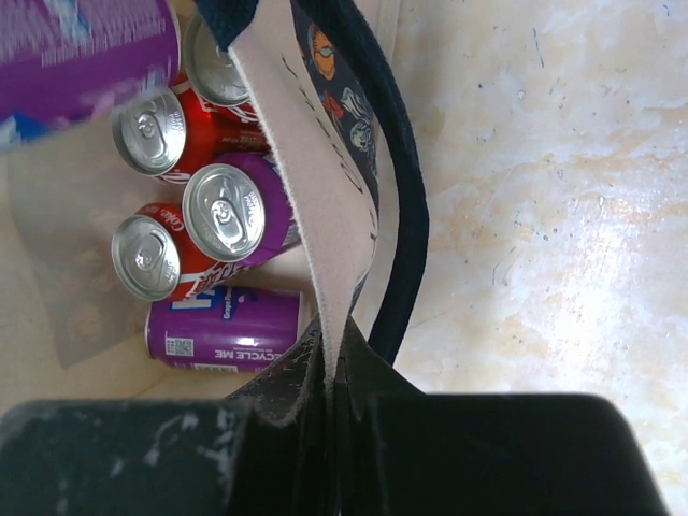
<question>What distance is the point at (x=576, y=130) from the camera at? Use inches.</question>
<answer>10.2 in.</answer>
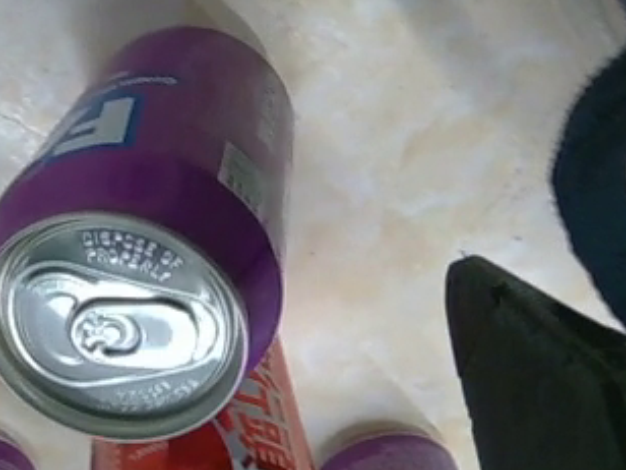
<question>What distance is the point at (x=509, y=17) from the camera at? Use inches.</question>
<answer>10.2 in.</answer>
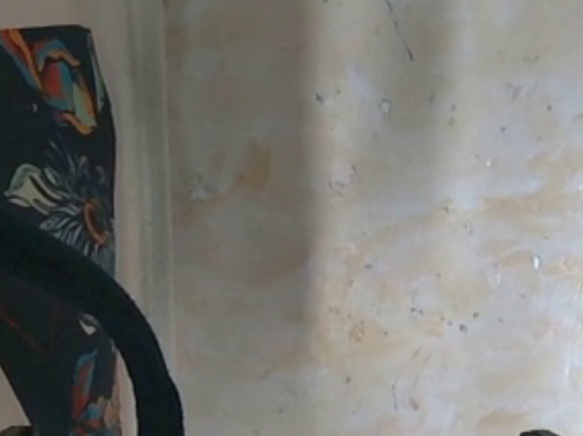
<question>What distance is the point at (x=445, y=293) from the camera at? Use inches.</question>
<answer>12.6 in.</answer>
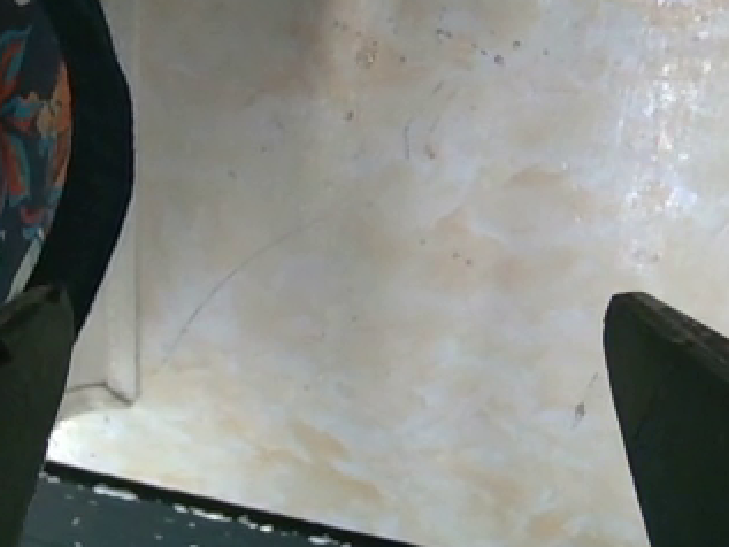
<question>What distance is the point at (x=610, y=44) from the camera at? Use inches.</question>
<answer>11.1 in.</answer>
